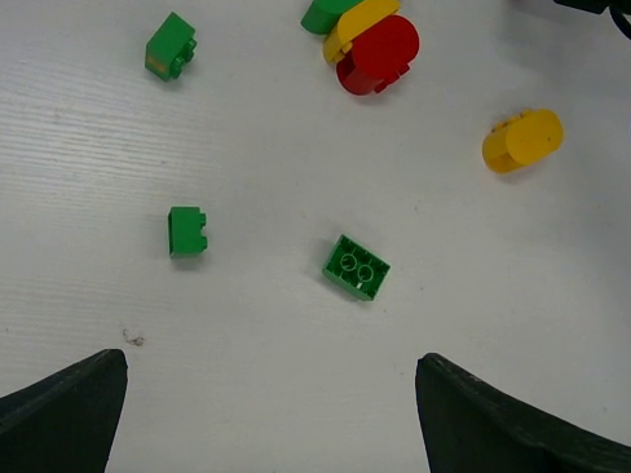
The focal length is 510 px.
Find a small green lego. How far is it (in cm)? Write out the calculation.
Pixel: (352, 266)
Endpoints: (331, 254), (380, 285)
Size in pixels = √((380 - 331)² + (285 - 254)²) = 58 px
Actual size ≈ 4.5 cm
Depth = focal length · actual size / size in pixels = 510 · 4.5 / 58 = 39.6 cm
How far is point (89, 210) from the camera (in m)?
0.348
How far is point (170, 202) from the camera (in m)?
0.364
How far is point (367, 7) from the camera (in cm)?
37.7
